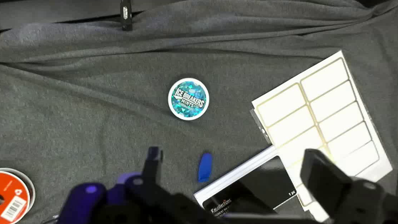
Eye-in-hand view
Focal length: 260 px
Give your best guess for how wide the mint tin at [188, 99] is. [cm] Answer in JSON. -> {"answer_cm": 7.6}
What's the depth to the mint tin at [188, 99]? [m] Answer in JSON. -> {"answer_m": 0.477}
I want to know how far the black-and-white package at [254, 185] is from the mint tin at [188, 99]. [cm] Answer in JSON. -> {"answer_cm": 21.9}
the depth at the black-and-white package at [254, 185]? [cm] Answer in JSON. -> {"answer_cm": 52.6}
